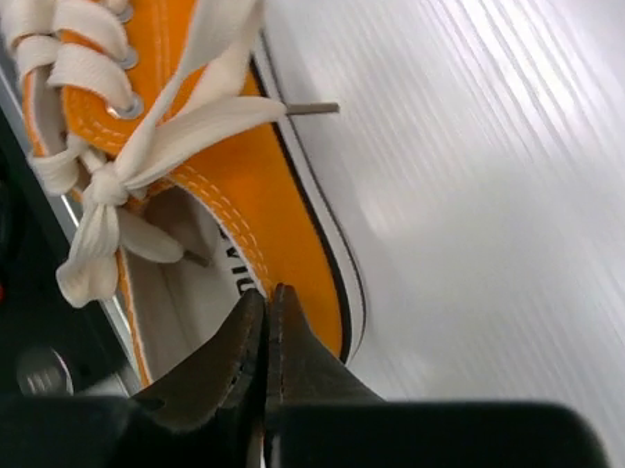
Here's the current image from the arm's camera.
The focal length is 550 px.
pixel (405, 306) distance from lens = 18.9 cm
pixel (575, 241) camera range = 16.9 cm
Distance (pixel (575, 241), pixel (218, 263)) = 11.4 cm
